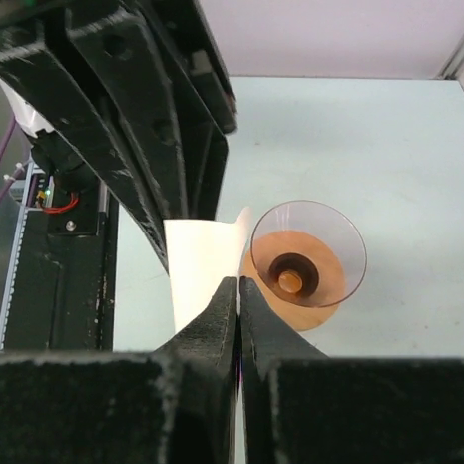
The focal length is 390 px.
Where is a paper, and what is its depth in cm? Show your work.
Position in the image: (205, 249)
Edge pixels: (169, 274), (239, 267)
Span in pixels = sqrt((239 - 169)**2 + (274 - 267)**2) = 70 px
Actual span ~ 3.2 cm
Depth = focal length * actual span / span in pixels = 390 * 3.2 / 70 = 17.8 cm
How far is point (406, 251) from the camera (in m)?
0.631
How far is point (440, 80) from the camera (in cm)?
83.6
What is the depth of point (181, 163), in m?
0.156
